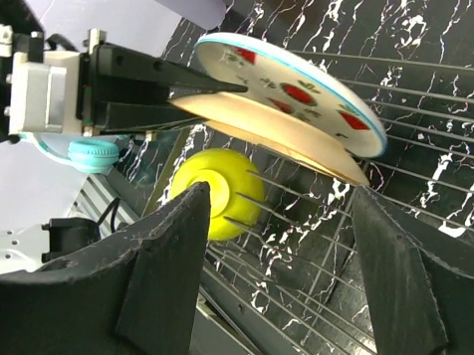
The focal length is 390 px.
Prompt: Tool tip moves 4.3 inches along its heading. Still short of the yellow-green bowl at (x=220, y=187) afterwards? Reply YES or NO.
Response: YES

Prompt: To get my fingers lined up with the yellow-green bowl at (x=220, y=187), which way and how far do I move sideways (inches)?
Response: 2.5 inches to the left or so.

